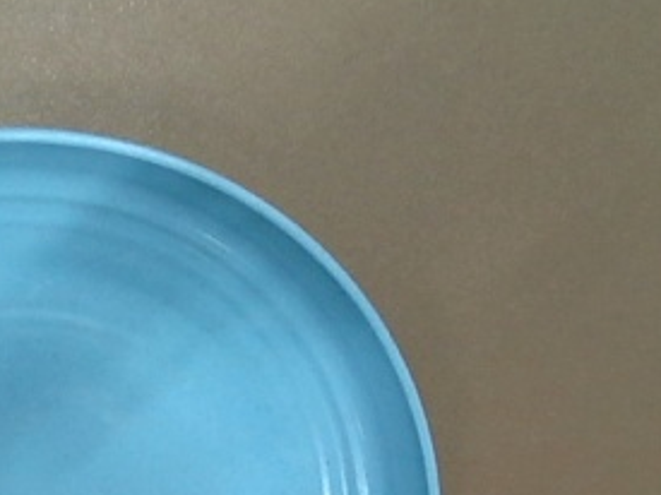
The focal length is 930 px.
How do the spot at pixel x=212, y=193 and the spot at pixel x=503, y=87 compare, which is closer to the camera?
=> Of the spot at pixel x=212, y=193 and the spot at pixel x=503, y=87, the camera is closer to the spot at pixel x=212, y=193.
how far away is the spot at pixel x=486, y=224 from the camera in this shot
Report lengths in cm. A rough figure will do.
=> The range from the camera to the spot at pixel x=486, y=224 is 26 centimetres.
Give the depth of the spot at pixel x=46, y=183 relative to the camera. Report lengths in cm. A rough figure will do.
=> The distance between the lens and the spot at pixel x=46, y=183 is 20 centimetres.
Which is at a greater distance from the camera, the spot at pixel x=275, y=215 or the spot at pixel x=498, y=198?
=> Comparing the spot at pixel x=275, y=215 with the spot at pixel x=498, y=198, the object at greater depth is the spot at pixel x=498, y=198.
Estimate the distance between the camera and the spot at pixel x=462, y=303. Report lengths in cm. A rough figure will do.
=> The spot at pixel x=462, y=303 appears at a camera distance of 26 centimetres.
